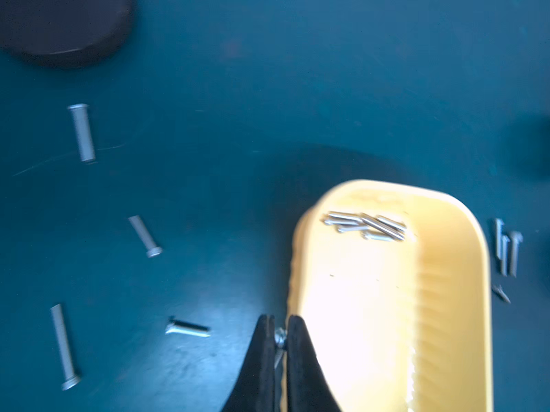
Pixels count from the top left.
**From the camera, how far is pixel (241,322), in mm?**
203 millimetres

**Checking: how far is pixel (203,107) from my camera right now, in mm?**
212 millimetres

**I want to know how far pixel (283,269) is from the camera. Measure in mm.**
214 millimetres

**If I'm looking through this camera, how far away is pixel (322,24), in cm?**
24.5 centimetres

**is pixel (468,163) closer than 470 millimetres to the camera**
Yes

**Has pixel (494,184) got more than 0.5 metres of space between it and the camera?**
No

